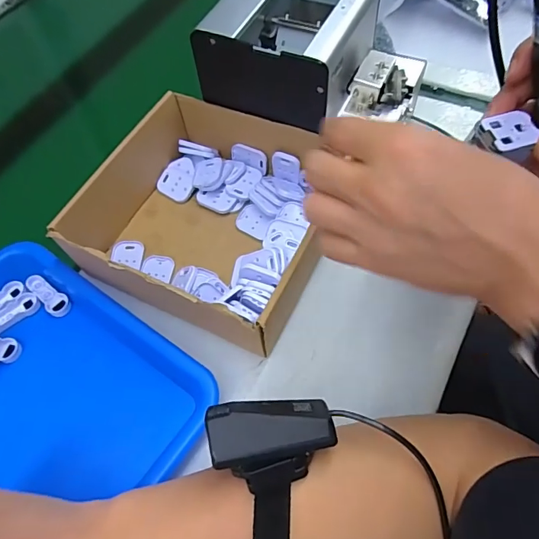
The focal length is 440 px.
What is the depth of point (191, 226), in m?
0.361
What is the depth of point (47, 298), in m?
0.394
